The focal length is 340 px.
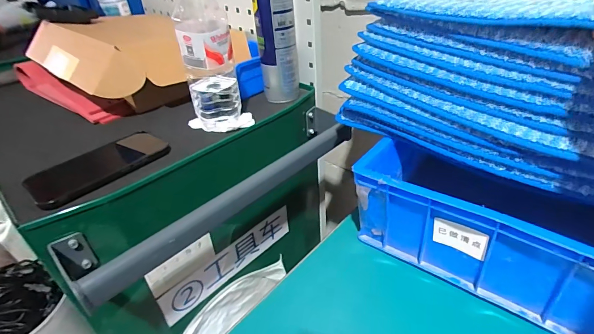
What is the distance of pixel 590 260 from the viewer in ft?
0.929

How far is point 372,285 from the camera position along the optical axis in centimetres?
41.8

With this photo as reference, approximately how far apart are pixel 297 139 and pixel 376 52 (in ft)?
0.813

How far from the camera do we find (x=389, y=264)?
0.434 metres

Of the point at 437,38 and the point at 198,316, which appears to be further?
the point at 198,316

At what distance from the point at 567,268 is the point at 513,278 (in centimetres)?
6.2

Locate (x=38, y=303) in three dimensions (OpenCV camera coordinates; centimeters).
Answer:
(-68.2, 36.2, 96.0)

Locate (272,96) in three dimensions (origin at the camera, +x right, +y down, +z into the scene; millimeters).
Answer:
(-41, -127, 602)

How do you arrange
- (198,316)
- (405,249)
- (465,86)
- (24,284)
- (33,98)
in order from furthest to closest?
(24,284), (33,98), (198,316), (405,249), (465,86)

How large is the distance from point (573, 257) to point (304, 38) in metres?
0.496

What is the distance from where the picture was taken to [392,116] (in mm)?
436

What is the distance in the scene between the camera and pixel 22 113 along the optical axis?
606 millimetres

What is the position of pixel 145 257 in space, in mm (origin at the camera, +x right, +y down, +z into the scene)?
(-164, 98, 386)

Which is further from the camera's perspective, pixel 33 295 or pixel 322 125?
pixel 33 295

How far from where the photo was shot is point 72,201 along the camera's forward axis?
415 millimetres

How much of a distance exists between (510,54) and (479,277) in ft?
0.824

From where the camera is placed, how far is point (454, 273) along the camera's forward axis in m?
0.404

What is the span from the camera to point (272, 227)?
0.656 metres

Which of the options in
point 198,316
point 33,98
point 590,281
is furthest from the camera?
point 33,98

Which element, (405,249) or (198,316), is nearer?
(405,249)

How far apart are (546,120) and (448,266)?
0.660ft

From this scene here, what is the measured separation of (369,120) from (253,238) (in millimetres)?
312

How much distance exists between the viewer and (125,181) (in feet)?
1.465
